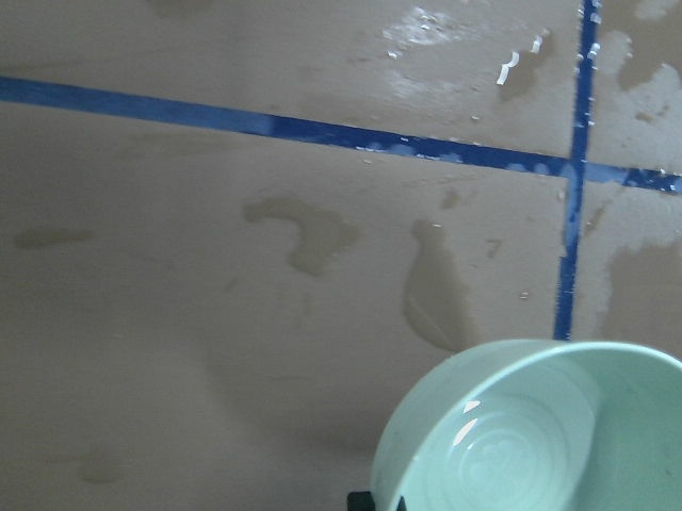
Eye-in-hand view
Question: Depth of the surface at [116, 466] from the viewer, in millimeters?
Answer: roughly 188 mm

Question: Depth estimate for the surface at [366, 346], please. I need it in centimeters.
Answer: roughly 20.2 cm

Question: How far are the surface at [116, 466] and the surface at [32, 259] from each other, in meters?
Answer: roughly 0.084 m

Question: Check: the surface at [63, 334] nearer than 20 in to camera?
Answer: yep

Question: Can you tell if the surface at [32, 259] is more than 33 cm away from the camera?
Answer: nope

